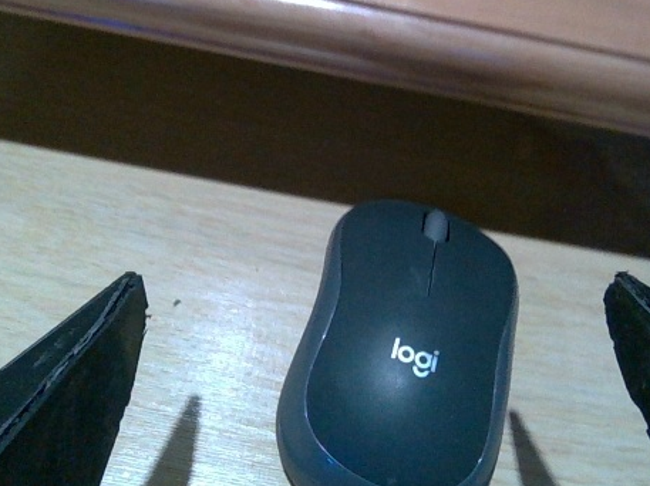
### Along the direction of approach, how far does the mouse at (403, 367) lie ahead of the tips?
roughly 0.7 in

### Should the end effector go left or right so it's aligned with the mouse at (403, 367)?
right

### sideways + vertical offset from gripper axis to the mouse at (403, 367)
right by 0.4 in / down by 1.5 in

